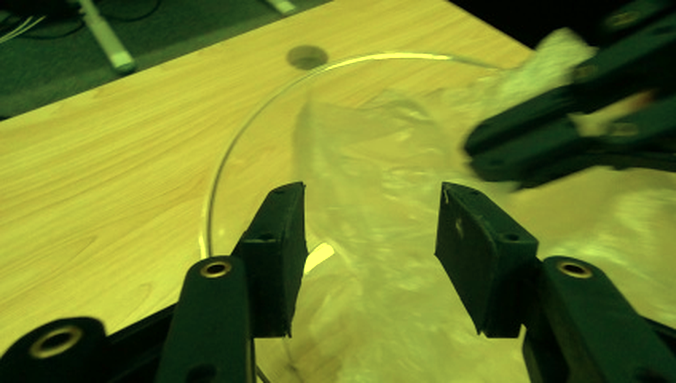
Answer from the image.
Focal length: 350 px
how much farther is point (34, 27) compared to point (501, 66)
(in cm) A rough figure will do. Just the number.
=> 103
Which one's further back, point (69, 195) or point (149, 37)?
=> point (149, 37)
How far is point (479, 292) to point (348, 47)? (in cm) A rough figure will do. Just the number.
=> 41
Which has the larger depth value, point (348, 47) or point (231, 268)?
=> point (348, 47)
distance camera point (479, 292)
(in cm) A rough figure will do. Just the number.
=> 8
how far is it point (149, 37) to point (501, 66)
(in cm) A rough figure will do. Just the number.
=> 154
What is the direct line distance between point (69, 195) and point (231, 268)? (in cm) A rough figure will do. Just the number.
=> 30
